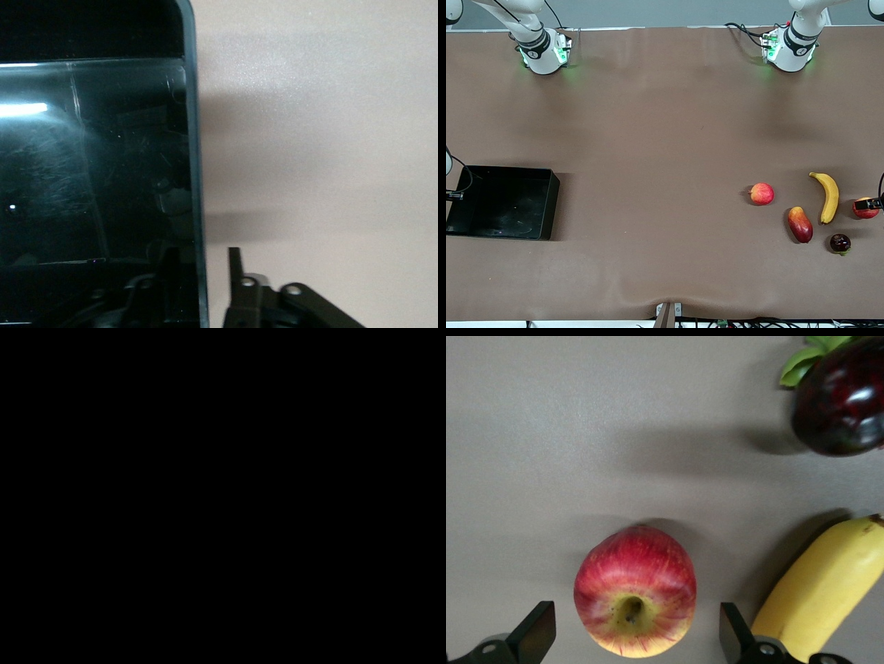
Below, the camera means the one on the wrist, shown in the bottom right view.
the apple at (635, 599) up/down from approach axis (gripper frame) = 0.014 meters up
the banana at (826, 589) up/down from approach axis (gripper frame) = 0.016 meters up
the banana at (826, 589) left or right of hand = Right
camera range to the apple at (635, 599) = 0.157 meters
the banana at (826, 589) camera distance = 0.166 meters
